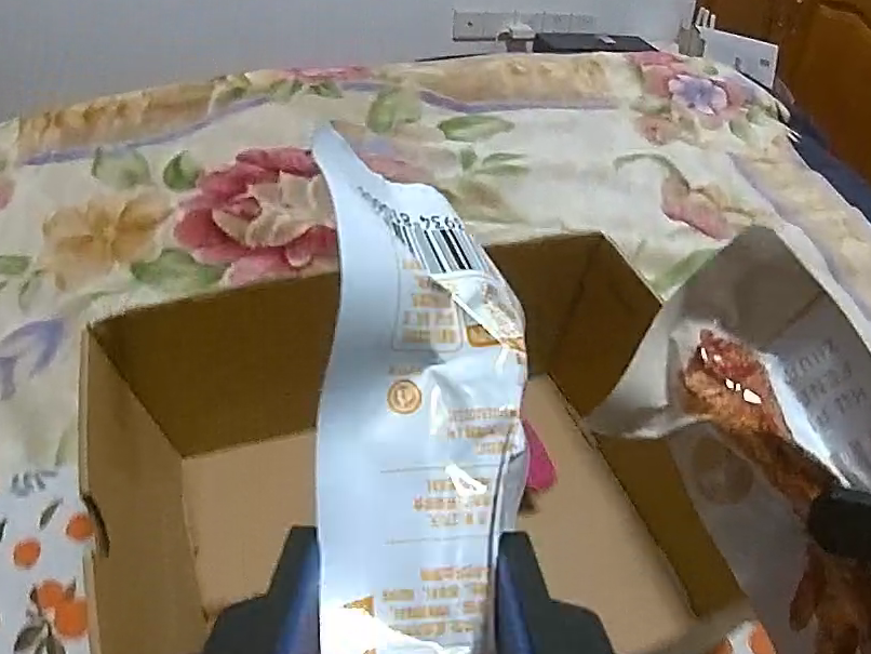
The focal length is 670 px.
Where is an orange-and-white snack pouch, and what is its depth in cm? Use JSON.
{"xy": [418, 466], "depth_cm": 11.8}
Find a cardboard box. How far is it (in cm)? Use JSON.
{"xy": [196, 392], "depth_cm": 37.6}
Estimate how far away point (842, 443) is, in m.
0.139
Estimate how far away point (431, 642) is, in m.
0.110
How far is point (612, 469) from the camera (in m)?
0.424
